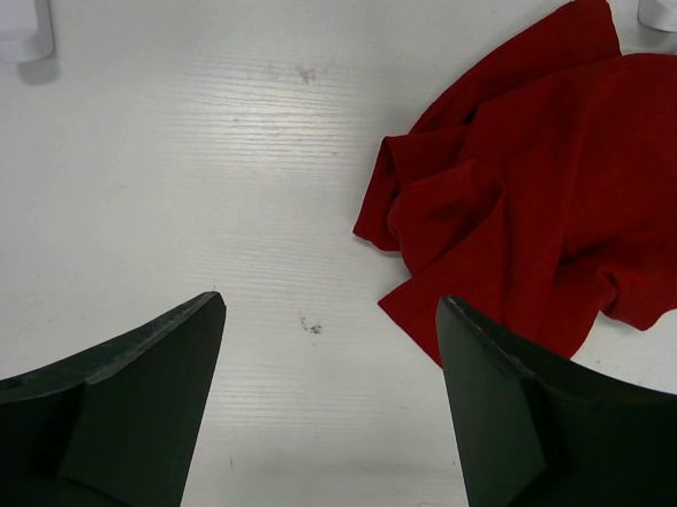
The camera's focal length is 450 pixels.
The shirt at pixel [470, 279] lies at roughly 299 mm from the camera.
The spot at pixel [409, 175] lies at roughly 307 mm from the camera.
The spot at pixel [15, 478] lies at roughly 61 mm from the camera.
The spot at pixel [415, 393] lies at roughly 332 mm from the camera.
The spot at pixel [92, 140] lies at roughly 333 mm from the camera.
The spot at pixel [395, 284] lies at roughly 333 mm from the camera.
